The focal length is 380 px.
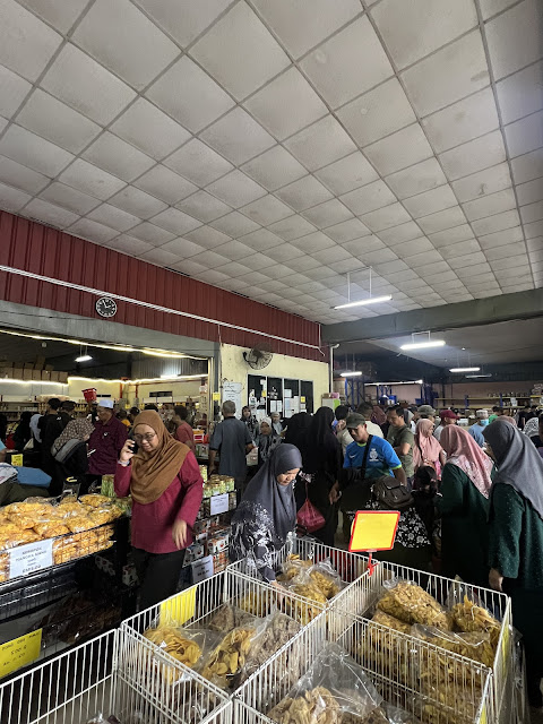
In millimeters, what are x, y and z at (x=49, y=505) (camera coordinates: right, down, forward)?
(-1325, 853, 2283)

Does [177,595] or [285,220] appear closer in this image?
[177,595]

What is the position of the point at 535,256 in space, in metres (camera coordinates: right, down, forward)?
(3.79, -1.52, 5.49)

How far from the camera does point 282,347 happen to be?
8164 millimetres

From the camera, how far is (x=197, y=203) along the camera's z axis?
13.5 ft

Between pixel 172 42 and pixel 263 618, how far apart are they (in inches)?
121

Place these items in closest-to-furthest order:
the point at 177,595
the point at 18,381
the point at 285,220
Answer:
the point at 177,595 → the point at 285,220 → the point at 18,381

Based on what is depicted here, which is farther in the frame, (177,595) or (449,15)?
(449,15)

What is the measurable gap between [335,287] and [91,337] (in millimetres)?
4042

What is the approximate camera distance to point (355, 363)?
1652cm

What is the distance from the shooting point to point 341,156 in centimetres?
338

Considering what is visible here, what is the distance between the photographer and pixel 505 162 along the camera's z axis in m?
3.46

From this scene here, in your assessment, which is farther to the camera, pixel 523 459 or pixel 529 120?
pixel 529 120

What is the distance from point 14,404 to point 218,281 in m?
6.93

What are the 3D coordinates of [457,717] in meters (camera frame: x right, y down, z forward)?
(0.53, 1.01, 1.09)

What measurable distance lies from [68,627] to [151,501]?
0.91 m

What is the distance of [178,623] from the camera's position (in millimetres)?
1396

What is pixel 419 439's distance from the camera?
4812 millimetres

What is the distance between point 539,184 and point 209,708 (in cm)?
478

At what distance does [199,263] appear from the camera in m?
5.66

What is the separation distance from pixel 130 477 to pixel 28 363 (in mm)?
8934

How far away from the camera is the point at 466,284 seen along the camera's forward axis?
6.66 metres

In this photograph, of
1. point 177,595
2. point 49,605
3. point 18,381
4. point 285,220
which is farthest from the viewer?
point 18,381
